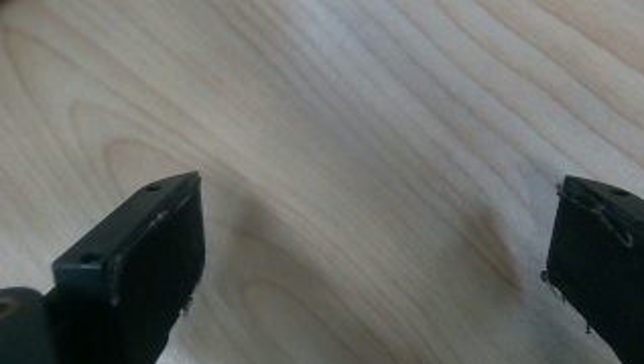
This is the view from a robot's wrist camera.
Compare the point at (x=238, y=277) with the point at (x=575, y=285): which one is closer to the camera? The point at (x=575, y=285)
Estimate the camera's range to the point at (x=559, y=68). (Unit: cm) 12.0 cm
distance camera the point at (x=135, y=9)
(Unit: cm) 12.4 cm
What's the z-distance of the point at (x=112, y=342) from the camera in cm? 6.4 cm
